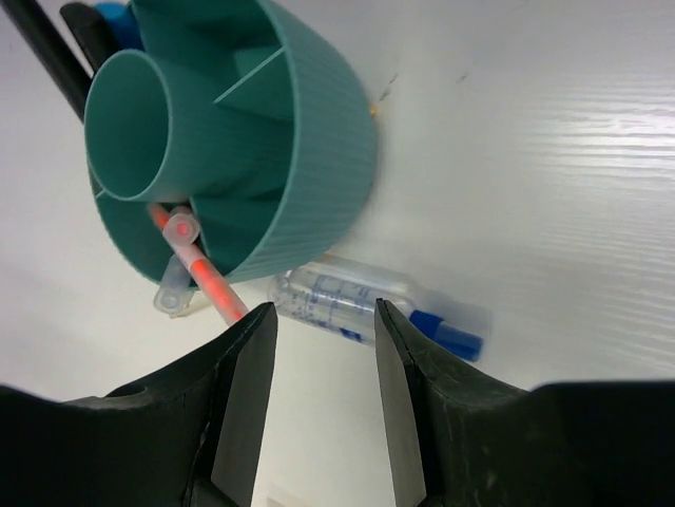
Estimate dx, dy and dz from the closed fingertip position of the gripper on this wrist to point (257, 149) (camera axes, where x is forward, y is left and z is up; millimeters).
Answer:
(61, 36, 73)

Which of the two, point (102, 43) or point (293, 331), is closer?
point (102, 43)

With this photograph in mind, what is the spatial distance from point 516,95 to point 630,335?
5.03 inches

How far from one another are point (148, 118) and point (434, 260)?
16.8 centimetres

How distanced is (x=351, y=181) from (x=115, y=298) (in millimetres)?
307

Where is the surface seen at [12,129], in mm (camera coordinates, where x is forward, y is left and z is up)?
(486, 387, 150)

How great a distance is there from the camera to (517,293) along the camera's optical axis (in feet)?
0.710

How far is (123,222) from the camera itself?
0.241 meters

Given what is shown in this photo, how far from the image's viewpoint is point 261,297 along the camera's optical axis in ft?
1.011

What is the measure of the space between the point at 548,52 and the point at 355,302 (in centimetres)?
17.0

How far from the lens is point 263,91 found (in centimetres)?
18.7

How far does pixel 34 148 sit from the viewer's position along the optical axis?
1.521 feet

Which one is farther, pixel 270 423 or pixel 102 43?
pixel 270 423

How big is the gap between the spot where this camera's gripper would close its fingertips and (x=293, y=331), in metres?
0.152

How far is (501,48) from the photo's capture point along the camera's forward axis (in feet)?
0.691

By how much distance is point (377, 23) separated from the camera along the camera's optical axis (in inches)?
9.61

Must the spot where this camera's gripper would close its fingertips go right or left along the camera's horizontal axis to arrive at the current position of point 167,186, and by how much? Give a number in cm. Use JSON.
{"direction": "left", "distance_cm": 7.0}

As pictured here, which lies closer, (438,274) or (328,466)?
(438,274)

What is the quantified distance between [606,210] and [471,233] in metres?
0.063

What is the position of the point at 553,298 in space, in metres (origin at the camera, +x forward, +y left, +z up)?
(0.208, -0.107, -0.021)

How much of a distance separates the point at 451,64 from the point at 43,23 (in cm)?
19.4

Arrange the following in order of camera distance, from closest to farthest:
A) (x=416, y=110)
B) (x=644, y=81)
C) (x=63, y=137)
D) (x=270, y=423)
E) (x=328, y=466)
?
(x=644, y=81), (x=416, y=110), (x=328, y=466), (x=270, y=423), (x=63, y=137)

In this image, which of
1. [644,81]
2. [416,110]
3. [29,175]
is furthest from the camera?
[29,175]

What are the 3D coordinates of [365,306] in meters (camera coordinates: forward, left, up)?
(0.260, -0.016, -0.031)

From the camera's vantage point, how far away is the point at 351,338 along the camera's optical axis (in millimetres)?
268

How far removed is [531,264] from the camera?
0.694ft

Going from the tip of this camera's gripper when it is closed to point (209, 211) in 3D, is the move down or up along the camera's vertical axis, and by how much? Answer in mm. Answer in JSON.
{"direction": "up", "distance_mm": 41}
